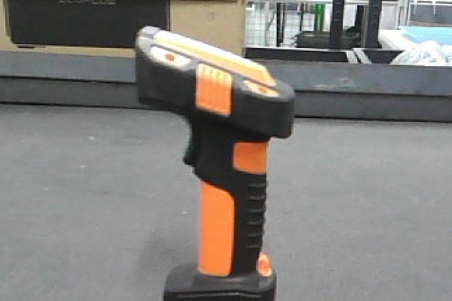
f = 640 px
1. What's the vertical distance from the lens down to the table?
23.4 centimeters
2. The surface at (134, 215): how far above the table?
0.0 centimeters
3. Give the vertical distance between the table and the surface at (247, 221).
6.8 centimeters
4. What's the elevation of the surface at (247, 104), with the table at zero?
14.9 centimeters
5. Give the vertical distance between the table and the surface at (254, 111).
14.5 centimeters
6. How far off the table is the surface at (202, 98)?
15.2 centimeters
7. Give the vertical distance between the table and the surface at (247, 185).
9.3 centimeters
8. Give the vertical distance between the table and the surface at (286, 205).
0.0 centimeters
